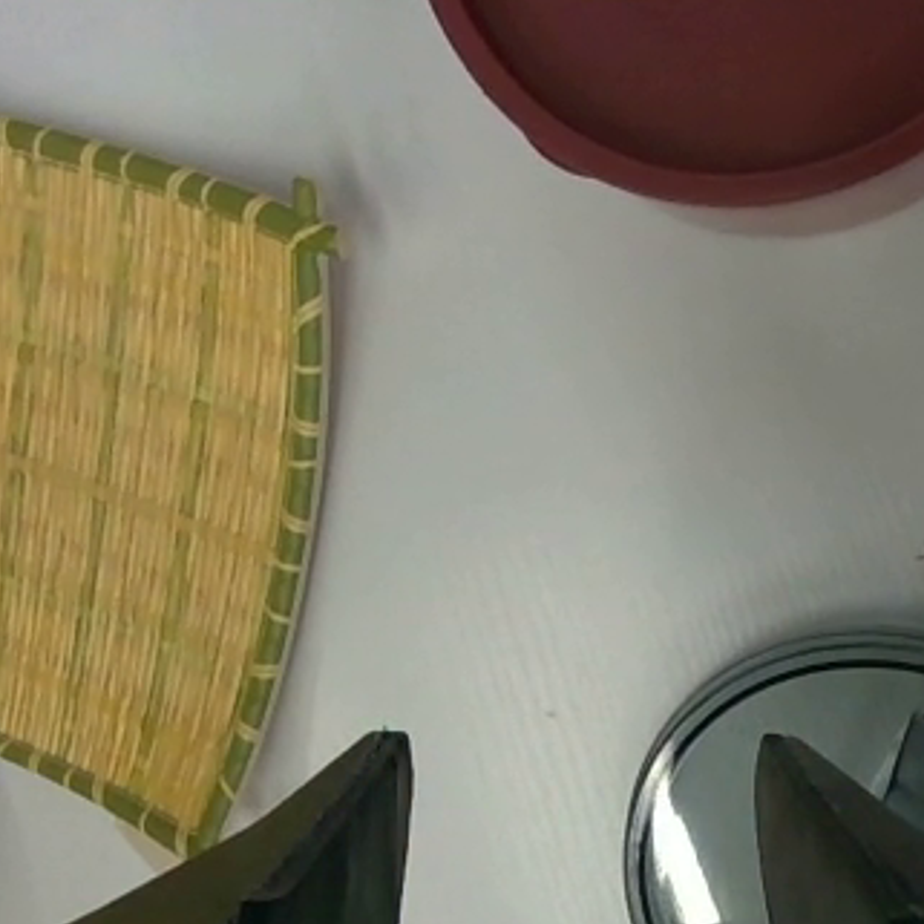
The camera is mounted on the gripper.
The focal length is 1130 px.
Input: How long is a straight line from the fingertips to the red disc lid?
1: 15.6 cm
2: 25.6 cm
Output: 1
